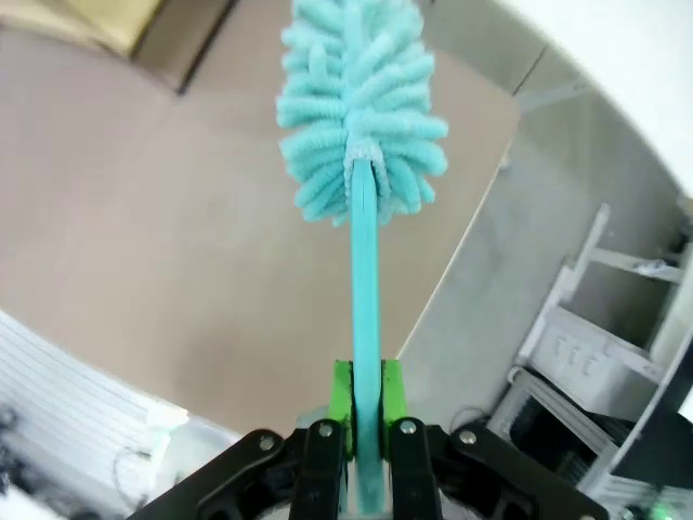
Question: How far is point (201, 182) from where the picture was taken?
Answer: Estimated at 43.6 cm.

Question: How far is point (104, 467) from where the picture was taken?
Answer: Estimated at 65.0 cm.

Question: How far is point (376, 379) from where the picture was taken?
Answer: Estimated at 12.3 cm.

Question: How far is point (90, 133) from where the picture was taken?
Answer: Estimated at 40.6 cm.

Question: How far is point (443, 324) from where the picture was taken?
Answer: Estimated at 143.4 cm.

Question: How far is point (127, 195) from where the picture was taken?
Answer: Estimated at 42.8 cm.

